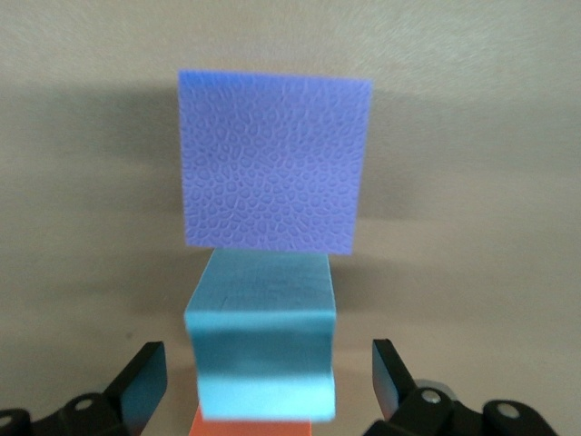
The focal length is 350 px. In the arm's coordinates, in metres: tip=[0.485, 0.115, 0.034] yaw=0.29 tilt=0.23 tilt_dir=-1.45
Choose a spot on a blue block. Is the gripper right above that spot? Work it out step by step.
Blue block: pixel (263, 341)
Going straight down, the gripper lands at: (269, 347)
Error right in the image: about 0.001 m
Error up in the image: about 0.021 m
Image right, in the arm's axes = (cos(yaw), sin(yaw)) = (cos(0.29), sin(0.29)) = (0.958, 0.286)
Image up, in the arm's axes = (-sin(yaw), cos(yaw)) = (-0.286, 0.958)
Move = error right * image right + error up * image up = 0.001 * (0.958, 0.286) + 0.021 * (-0.286, 0.958) = (-0.005, 0.020) m
New position = tip + move = (0.485, 0.115) + (-0.005, 0.020) = (0.480, 0.135) m
Distance to move = sqrt((-0.005)^2 + 0.020^2) = 0.021 m
Lined up (within 0.02 m)? 0.021 >= 0.02, so no
